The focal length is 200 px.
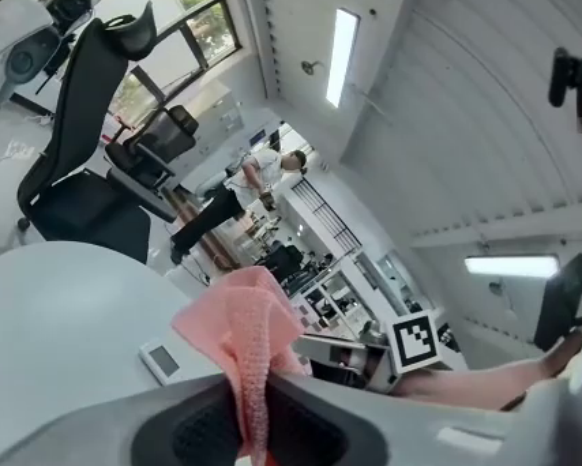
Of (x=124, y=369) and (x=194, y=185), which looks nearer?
(x=124, y=369)

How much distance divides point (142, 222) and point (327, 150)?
3.30m

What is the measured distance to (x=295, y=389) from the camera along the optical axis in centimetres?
6.9

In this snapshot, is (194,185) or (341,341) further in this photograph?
(194,185)

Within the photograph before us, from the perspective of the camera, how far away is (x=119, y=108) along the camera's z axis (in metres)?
2.05

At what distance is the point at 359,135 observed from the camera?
2853mm

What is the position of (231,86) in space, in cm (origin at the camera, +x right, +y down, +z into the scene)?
(-80.8, -226.6, 282.2)

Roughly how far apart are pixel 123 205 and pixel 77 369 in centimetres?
48.8

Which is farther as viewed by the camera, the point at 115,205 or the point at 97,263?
the point at 115,205

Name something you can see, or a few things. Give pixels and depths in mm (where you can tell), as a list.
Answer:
- grey screen (161,361): 207 mm
- pink cloth (246,335)

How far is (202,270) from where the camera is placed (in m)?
2.19

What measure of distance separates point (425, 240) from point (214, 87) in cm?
358.7

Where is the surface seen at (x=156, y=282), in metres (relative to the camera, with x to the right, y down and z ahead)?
(-0.259, 0.090, 0.336)

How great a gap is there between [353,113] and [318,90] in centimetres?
65.7

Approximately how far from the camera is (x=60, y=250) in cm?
17.9

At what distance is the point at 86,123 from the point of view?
45.5 centimetres

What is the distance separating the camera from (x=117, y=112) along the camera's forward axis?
6.743 feet

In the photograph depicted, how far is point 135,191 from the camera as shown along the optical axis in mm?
448
